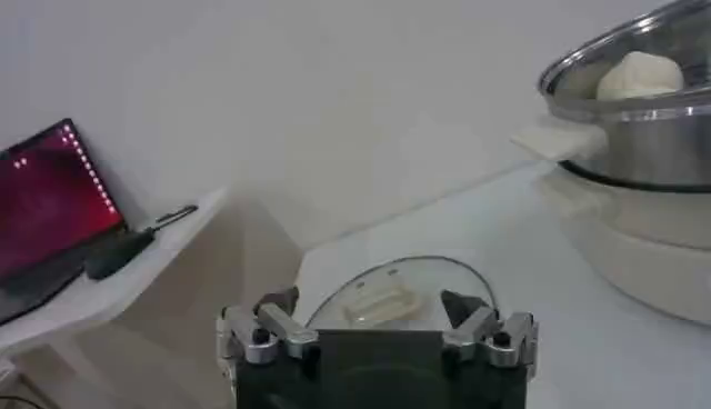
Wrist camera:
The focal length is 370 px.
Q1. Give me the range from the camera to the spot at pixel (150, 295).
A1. 93 centimeters from the camera.

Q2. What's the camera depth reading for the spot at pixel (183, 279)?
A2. The camera is 90 centimeters from the spot at pixel (183, 279).

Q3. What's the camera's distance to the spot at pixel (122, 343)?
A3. Roughly 101 centimeters.

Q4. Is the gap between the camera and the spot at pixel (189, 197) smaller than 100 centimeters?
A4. Yes

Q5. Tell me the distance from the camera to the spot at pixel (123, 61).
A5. It's 70 centimeters away.

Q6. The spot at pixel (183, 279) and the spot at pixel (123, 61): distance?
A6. The distance is about 50 centimeters.

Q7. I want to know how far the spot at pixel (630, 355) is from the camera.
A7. Depth: 33 centimeters.

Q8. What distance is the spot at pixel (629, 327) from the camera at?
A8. 35 centimeters.

